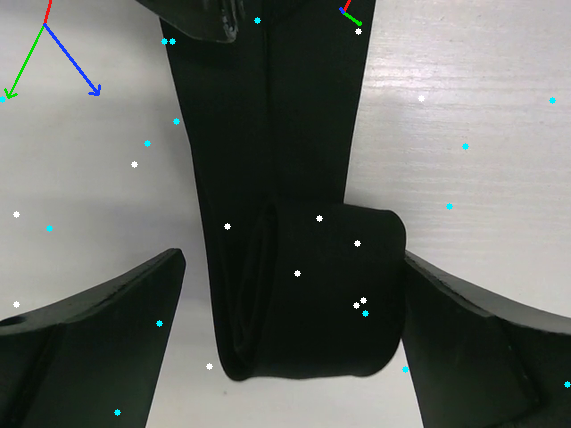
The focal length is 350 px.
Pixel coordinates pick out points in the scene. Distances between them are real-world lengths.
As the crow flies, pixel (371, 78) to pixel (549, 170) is 0.08 metres.
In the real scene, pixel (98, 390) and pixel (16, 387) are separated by 0.03 metres, point to point.
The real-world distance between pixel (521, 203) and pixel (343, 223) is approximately 0.09 metres.
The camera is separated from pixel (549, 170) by 0.14 metres.
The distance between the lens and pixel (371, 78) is 0.13 metres.
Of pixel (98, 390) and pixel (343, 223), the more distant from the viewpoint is pixel (343, 223).
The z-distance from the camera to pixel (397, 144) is 0.14 metres.
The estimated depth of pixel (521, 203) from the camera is 0.15 metres.
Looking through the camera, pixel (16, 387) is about 0.06 metres away.
